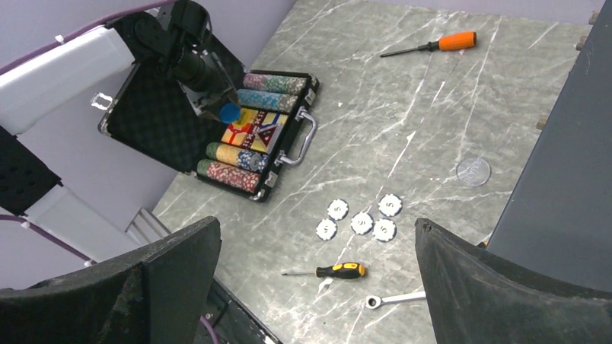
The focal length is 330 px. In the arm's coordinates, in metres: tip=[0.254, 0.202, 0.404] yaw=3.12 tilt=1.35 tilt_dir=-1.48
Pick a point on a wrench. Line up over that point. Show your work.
Wrench: pixel (375, 301)
Where the gripper would land: (446, 303)
Error right in the image: about -0.104 m
Error up in the image: about 0.009 m
Image right, in the arm's axes = (cos(yaw), sin(yaw)) = (cos(3.12), sin(3.12)) = (-1.000, 0.022)
Image up, in the arm's axes = (-sin(yaw), cos(yaw)) = (-0.022, -1.000)
Move = error right * image right + error up * image up = -0.104 * (-1.000, 0.022) + 0.009 * (-0.022, -1.000) = (0.104, -0.011) m
Goal = tip + move = (0.254, 0.202) + (0.104, -0.011) = (0.358, 0.191) m
Distance to move = sqrt(0.104^2 + (-0.011)^2) = 0.105 m
Already lined up (within 0.02 m)? 0.105 >= 0.02, so no
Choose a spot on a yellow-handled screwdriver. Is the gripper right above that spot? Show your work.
Yellow-handled screwdriver: pixel (348, 270)
Where the gripper would land: (446, 303)
Error right in the image: about -0.138 m
Error up in the image: about 0.053 m
Image right, in the arm's axes = (cos(yaw), sin(yaw)) = (cos(3.12), sin(3.12)) = (-1.000, 0.022)
Image up, in the arm's axes = (-sin(yaw), cos(yaw)) = (-0.022, -1.000)
Move = error right * image right + error up * image up = -0.138 * (-1.000, 0.022) + 0.053 * (-0.022, -1.000) = (0.137, -0.056) m
Goal = tip + move = (0.254, 0.202) + (0.137, -0.056) = (0.391, 0.146) m
Distance to move = sqrt(0.137^2 + (-0.056)^2) = 0.148 m
Lined up (within 0.02 m)? 0.148 >= 0.02, so no
